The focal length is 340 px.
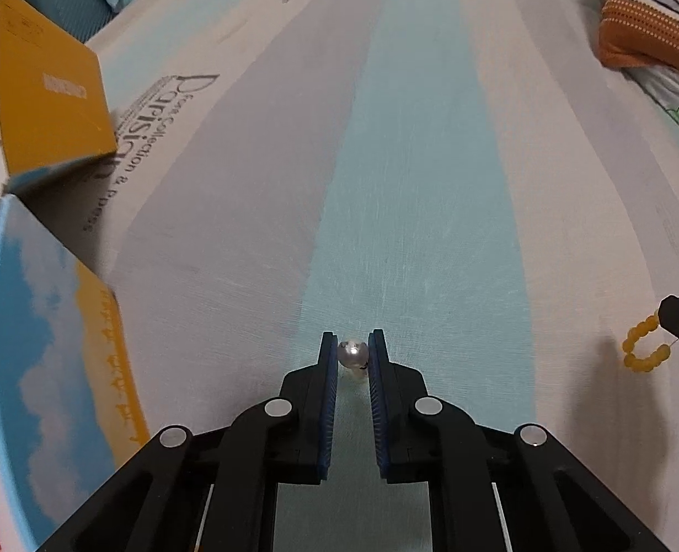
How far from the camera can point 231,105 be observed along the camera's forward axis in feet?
1.023

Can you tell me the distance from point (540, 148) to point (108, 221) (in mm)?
412

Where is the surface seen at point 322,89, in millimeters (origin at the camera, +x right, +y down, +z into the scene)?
(-20, -198, 323)

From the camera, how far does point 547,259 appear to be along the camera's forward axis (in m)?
0.219

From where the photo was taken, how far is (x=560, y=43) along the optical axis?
452 millimetres

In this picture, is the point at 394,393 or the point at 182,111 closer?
the point at 394,393

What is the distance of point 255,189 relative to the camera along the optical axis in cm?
25.0

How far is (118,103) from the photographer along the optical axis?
333 millimetres

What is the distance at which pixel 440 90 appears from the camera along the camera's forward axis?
1.074 feet

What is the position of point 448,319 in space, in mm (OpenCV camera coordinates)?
(66, 27, 199)

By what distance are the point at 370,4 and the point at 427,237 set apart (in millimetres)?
526

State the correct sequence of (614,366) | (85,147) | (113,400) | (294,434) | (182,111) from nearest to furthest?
(294,434)
(113,400)
(614,366)
(85,147)
(182,111)

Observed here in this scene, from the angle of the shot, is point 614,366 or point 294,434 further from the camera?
point 614,366

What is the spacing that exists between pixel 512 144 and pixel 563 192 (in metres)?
0.071

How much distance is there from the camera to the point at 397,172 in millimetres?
259

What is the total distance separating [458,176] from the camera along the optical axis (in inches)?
10.20

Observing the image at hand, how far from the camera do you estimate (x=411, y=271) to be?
215mm

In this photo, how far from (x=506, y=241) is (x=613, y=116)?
1.259ft

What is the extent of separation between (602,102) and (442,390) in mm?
527

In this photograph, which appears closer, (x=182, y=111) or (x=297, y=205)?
(x=297, y=205)

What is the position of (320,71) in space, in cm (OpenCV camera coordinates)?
(-2.4, -23.7, 34.3)

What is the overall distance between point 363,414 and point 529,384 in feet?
0.337

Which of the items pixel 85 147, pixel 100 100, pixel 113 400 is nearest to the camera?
pixel 113 400
